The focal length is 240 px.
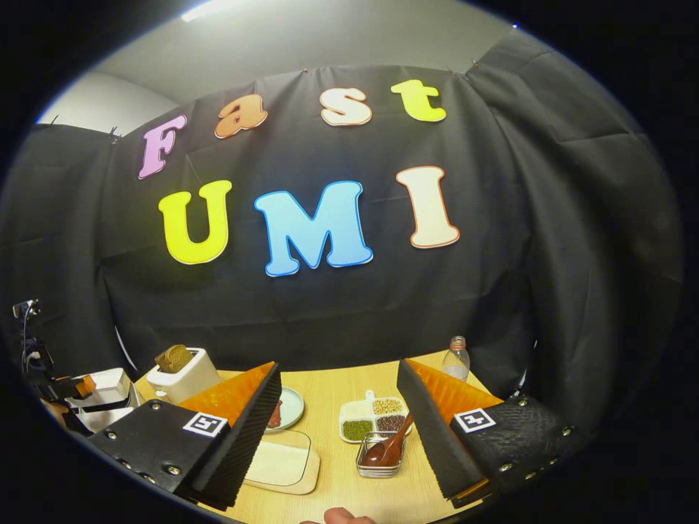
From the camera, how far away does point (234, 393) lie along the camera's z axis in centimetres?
9.1

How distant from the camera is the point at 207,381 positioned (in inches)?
19.43

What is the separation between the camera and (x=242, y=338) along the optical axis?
72.7 cm

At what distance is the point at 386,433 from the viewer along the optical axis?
350 millimetres

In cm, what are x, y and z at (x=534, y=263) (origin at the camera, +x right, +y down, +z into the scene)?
(68.3, 0.0, 66.4)

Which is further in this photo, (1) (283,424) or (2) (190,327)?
(2) (190,327)

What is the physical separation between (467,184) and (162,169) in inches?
47.17

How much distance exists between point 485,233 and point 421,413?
830 mm

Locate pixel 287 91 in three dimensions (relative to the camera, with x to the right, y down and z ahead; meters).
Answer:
(-0.245, -0.829, 0.718)

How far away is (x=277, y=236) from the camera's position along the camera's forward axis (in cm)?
73.1

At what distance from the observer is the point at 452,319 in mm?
751

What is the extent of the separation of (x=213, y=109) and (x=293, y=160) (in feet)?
1.707

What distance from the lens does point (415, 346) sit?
755 mm

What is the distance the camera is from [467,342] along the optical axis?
2.431 feet

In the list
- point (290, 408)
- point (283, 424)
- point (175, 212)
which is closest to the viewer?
point (283, 424)

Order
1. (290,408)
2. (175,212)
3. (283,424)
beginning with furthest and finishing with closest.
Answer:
(175,212) > (290,408) > (283,424)

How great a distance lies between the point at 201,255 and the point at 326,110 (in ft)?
2.574

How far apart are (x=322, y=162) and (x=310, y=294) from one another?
507 millimetres

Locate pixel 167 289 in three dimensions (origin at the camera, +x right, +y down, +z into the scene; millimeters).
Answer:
(-679, 113, 683)

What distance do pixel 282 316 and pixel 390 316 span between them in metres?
0.360

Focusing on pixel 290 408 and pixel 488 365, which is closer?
pixel 290 408

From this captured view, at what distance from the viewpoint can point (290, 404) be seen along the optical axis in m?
0.492

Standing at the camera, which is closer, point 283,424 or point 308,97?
point 283,424
